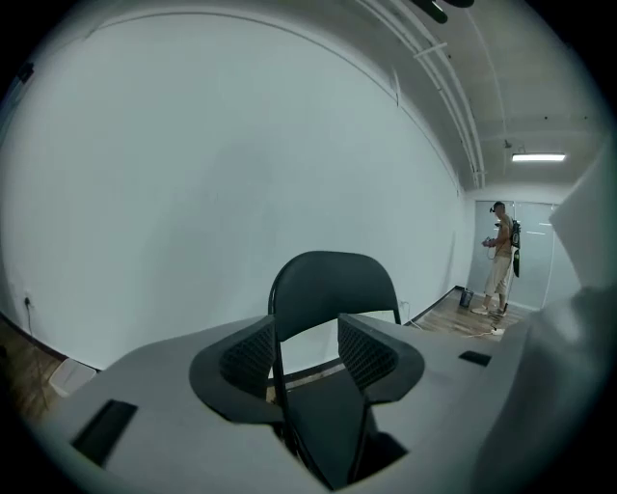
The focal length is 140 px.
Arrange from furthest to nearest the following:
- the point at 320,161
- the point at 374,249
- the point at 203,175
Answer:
1. the point at 374,249
2. the point at 320,161
3. the point at 203,175

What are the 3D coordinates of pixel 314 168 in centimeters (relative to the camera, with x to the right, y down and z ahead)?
(2.8, -32.0, 55.7)

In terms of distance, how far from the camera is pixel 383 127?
0.75 metres

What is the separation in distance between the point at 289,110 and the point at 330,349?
3.803ft

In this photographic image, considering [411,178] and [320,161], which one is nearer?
[320,161]

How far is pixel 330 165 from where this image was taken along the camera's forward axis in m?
0.59

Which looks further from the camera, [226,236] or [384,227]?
[384,227]

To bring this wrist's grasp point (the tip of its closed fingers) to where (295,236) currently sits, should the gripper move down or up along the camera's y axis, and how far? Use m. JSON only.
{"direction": "up", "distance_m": 0.088}

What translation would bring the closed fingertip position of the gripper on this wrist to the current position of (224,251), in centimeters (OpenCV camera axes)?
(-27.9, -3.6, 32.4)

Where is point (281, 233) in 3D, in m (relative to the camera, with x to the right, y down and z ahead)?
(-0.095, -0.047, 0.524)

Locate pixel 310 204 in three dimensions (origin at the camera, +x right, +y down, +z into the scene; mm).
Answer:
(12, -168, 568)

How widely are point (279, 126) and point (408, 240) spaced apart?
43.22 inches

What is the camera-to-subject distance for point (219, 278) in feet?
1.42

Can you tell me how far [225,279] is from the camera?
17.42 inches

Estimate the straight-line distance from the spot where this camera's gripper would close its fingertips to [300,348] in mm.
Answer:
653

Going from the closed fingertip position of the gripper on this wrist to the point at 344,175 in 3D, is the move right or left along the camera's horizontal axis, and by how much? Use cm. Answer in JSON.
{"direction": "right", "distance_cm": 16.4}

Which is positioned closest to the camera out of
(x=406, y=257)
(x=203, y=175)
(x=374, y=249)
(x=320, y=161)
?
(x=203, y=175)

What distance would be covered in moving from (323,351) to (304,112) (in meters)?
1.15

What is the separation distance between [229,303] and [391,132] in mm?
1375

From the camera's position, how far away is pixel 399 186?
2.847 feet

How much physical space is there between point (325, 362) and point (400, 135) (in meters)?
1.64

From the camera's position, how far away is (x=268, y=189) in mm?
483

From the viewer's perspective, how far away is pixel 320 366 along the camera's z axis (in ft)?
2.21

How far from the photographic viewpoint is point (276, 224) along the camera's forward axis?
51.0cm

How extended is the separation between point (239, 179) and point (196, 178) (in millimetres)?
140

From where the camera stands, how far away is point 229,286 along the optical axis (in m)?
0.45
